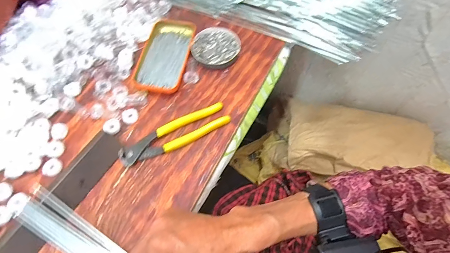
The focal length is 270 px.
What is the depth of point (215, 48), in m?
0.464
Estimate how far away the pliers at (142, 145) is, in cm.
40.4
